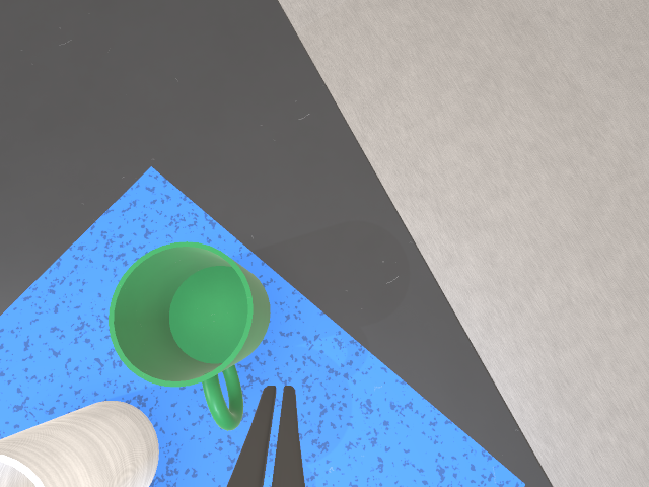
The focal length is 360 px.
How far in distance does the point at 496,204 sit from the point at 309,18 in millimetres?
800

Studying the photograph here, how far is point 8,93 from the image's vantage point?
33.1cm

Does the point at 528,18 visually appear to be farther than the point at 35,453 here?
Yes

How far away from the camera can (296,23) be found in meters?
1.12

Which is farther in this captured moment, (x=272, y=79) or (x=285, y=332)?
(x=272, y=79)

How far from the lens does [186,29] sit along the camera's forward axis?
34.9 centimetres

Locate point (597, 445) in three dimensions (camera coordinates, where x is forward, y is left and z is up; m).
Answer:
(0.900, -0.679, -0.502)

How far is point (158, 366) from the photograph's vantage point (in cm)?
22.7

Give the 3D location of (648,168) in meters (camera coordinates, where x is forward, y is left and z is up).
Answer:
(1.055, -0.944, 0.217)

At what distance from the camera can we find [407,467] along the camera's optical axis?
10.89 inches

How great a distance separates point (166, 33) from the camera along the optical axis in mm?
348

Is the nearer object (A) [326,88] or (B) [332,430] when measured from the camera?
(B) [332,430]

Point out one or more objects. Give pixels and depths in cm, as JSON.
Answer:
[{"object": "mug", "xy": [190, 322], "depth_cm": 29.0}]

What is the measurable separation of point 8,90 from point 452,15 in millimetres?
1216

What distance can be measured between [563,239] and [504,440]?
0.91 metres

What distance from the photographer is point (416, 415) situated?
0.933ft

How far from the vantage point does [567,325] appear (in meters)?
0.96

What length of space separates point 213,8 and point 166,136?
0.14 meters
